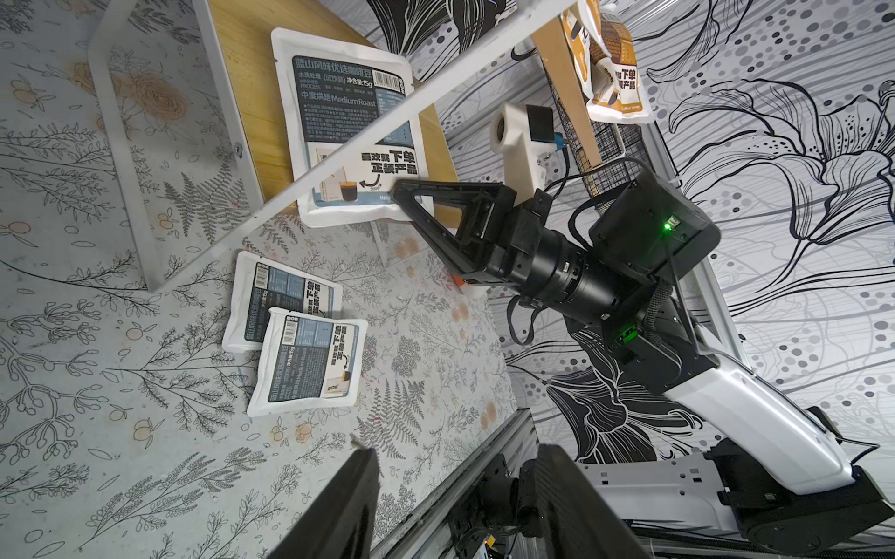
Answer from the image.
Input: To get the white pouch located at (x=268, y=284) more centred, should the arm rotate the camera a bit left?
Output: yes
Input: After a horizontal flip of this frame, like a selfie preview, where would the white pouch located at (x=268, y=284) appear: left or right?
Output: right
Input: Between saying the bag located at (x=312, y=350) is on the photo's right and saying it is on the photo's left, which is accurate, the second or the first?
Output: the second
